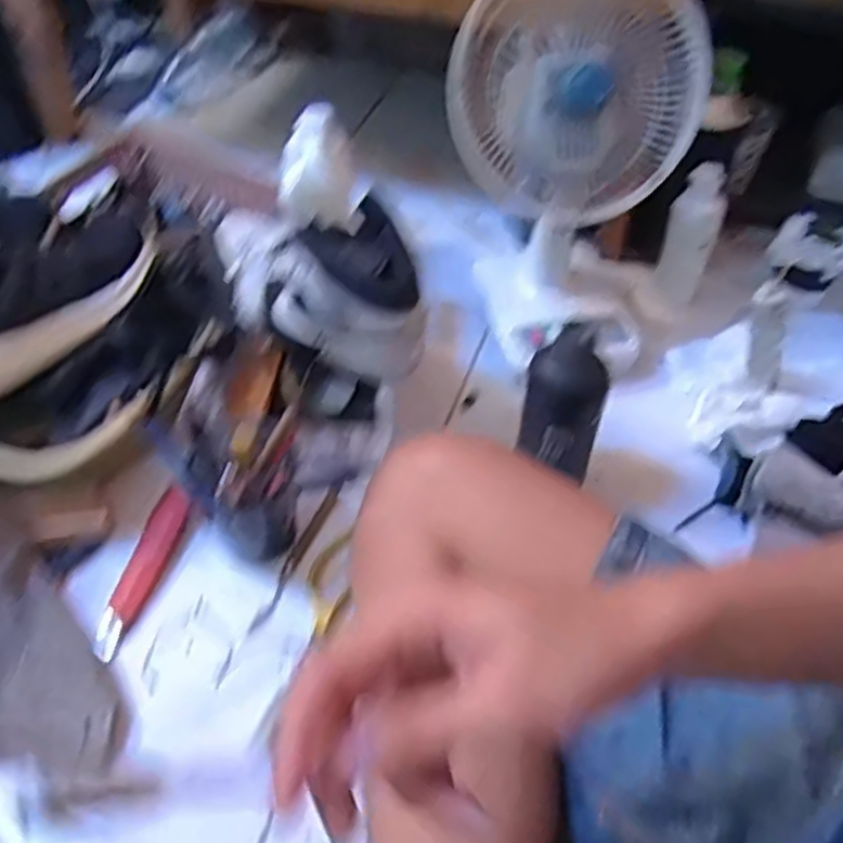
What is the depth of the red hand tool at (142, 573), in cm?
65.4
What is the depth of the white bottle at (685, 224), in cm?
82.5
